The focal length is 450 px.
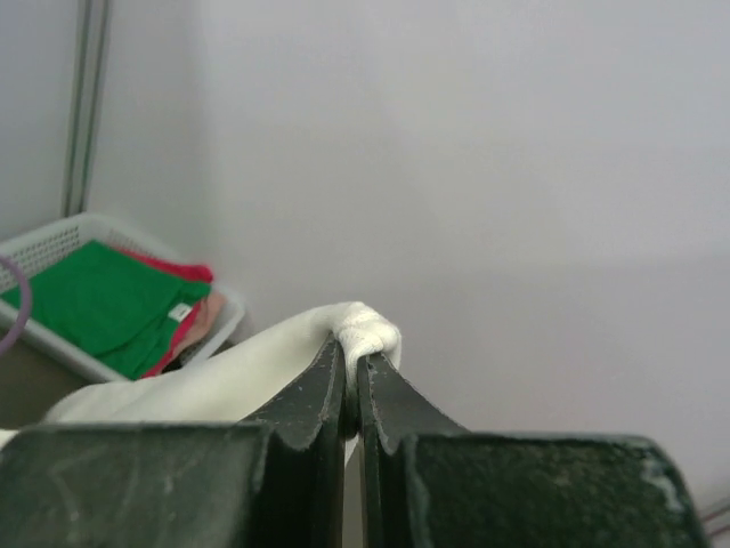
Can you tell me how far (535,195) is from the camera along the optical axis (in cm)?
56.9

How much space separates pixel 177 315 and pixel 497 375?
1.766ft

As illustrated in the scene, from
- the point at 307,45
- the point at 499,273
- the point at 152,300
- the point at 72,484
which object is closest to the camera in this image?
the point at 72,484

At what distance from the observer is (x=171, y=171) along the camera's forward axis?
2.398ft

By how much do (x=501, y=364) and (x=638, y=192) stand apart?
318 mm

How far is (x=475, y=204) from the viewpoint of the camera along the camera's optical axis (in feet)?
1.97

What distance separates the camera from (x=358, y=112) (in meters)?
0.59

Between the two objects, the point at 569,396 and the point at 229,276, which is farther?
the point at 229,276

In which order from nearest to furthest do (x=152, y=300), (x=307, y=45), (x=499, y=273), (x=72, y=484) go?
(x=72, y=484), (x=307, y=45), (x=499, y=273), (x=152, y=300)

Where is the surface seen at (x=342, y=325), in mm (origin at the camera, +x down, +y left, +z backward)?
(15, 7, -140)

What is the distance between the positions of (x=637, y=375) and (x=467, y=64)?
1.619ft

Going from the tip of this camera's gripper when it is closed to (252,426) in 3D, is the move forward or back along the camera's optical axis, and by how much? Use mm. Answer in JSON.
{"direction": "back", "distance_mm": 114}

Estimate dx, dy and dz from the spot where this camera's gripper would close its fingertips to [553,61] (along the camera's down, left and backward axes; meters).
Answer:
(-0.261, -0.214, -0.344)

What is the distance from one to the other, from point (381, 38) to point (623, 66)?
10.73 inches

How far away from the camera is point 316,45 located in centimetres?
56.4

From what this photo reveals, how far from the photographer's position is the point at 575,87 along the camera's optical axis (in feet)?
1.63

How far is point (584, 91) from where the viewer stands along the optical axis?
1.631 feet

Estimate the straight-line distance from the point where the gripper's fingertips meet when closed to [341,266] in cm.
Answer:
56.6

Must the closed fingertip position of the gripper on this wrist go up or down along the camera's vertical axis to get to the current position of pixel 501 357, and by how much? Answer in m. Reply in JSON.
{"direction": "down", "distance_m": 0.105}

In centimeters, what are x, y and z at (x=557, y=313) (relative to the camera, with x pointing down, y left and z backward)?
(5.1, -27.5, -63.7)

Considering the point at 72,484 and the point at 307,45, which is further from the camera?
the point at 307,45

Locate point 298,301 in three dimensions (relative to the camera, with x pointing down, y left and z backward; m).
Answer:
(0.042, 0.115, -0.775)

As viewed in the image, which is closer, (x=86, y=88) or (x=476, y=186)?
(x=476, y=186)

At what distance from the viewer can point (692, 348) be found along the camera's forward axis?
0.60m

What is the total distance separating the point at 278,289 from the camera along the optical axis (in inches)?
30.54

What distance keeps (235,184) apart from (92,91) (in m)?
0.26

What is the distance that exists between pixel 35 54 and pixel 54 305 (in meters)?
0.35
